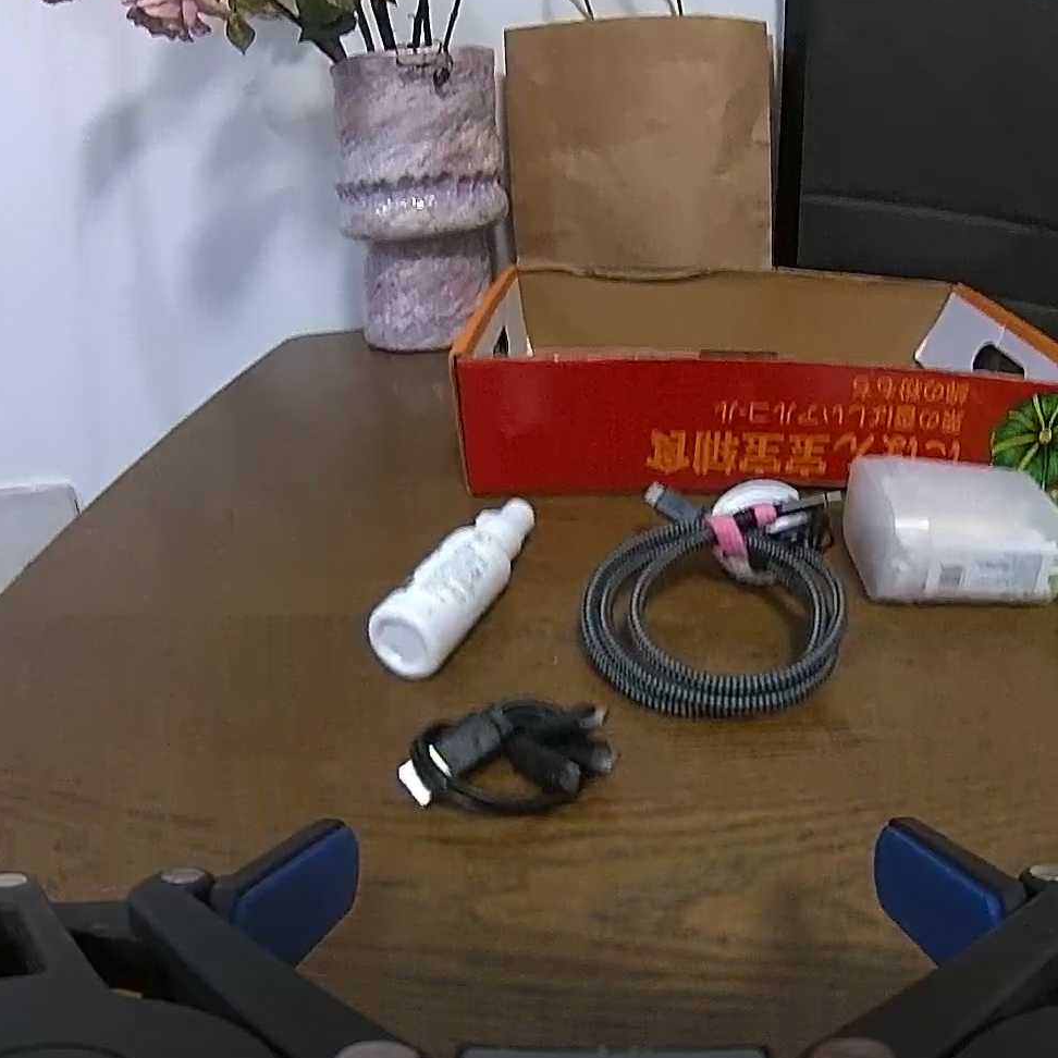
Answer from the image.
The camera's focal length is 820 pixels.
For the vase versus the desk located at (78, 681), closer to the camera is the desk.
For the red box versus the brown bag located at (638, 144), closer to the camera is the red box.
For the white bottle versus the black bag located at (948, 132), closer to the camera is the white bottle.
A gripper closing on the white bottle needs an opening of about 29 mm.
